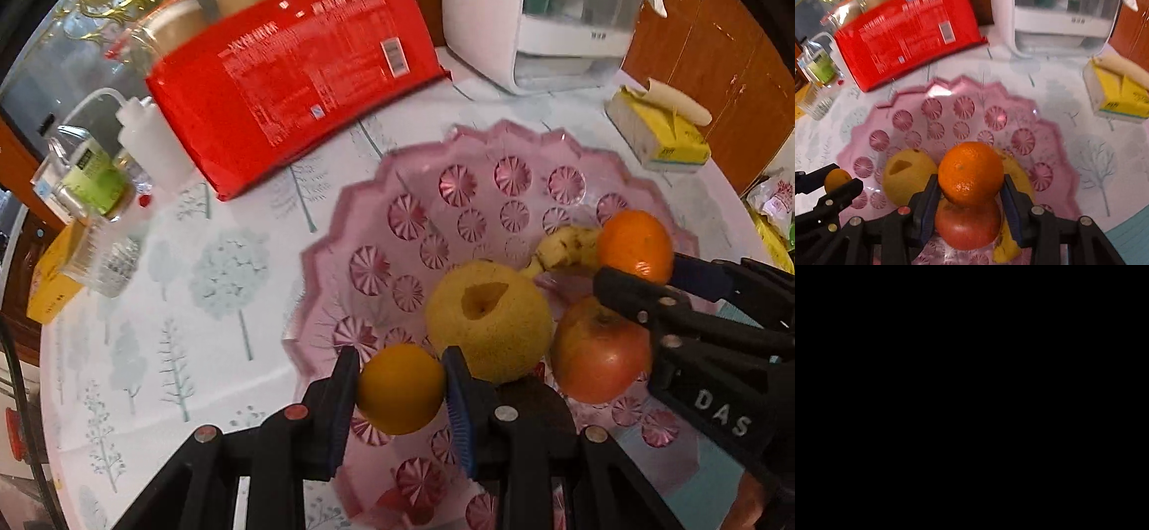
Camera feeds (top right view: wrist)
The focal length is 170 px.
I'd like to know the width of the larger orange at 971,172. Around 4.3 cm
